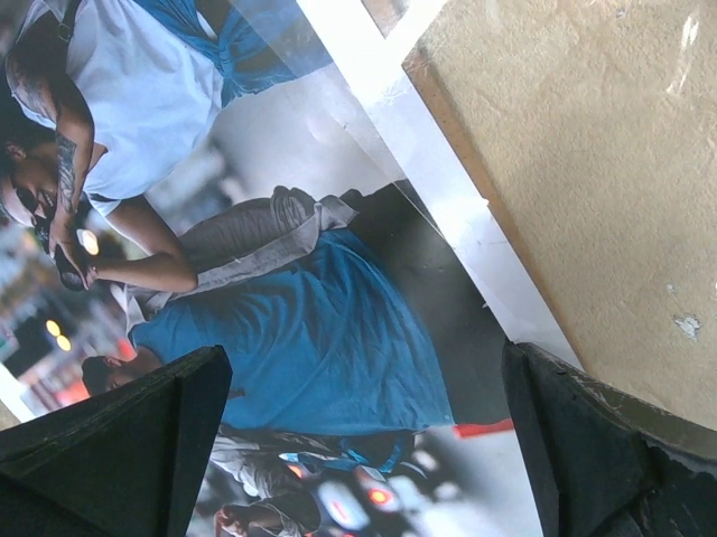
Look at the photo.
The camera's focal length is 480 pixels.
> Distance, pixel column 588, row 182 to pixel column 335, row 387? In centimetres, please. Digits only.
11.5
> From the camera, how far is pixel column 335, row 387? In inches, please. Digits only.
7.3
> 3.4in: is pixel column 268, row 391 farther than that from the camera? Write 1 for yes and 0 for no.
1
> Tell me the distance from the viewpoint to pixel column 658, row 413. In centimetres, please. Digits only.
8.6
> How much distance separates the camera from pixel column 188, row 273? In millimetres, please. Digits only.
194
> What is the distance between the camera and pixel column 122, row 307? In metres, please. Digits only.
0.218
